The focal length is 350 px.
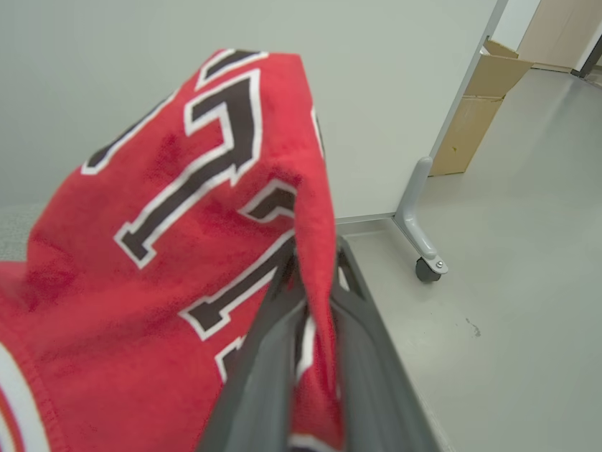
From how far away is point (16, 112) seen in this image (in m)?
0.477

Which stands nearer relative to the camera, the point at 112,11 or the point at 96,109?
the point at 112,11

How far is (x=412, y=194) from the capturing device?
2.791 feet

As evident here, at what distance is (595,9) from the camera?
2753 mm

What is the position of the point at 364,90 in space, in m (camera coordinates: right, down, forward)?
(0.117, -0.247, 0.642)

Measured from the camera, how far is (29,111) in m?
0.481

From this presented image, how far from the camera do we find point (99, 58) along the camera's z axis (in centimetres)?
46.8

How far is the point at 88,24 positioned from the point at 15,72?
116mm

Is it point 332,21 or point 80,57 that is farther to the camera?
point 332,21

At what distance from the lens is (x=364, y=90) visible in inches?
25.26

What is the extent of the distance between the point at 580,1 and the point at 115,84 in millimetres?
3649

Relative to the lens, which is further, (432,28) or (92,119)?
(432,28)

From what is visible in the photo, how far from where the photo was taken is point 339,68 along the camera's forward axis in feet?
1.952

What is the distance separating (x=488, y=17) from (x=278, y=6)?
1.304 ft

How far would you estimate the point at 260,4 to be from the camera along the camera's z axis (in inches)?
19.27

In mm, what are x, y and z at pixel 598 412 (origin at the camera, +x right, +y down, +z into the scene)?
(537, 336, 614)

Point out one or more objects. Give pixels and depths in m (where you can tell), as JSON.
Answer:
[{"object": "garment", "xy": [168, 248]}, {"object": "floor", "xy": [598, 285]}, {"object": "white panel", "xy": [347, 69], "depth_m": 0.600}]

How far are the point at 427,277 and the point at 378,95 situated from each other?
0.403 m
